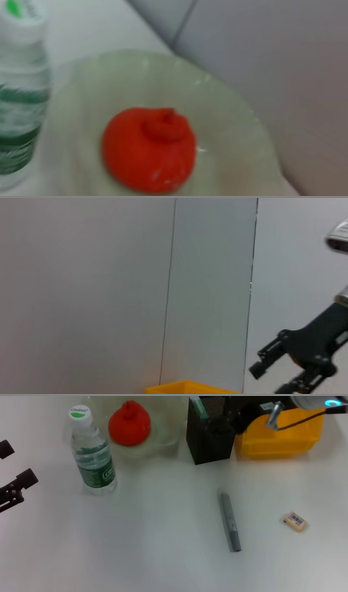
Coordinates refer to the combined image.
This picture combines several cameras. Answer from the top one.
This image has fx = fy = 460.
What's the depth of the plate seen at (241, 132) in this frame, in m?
Looks like 0.462 m.
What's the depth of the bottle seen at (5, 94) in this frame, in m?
Looks like 0.316 m.
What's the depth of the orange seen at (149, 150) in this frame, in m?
Looks like 0.404 m.
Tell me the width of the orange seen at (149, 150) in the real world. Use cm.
That'd be about 8.7 cm.
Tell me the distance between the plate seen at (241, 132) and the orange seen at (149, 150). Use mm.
About 112 mm apart.
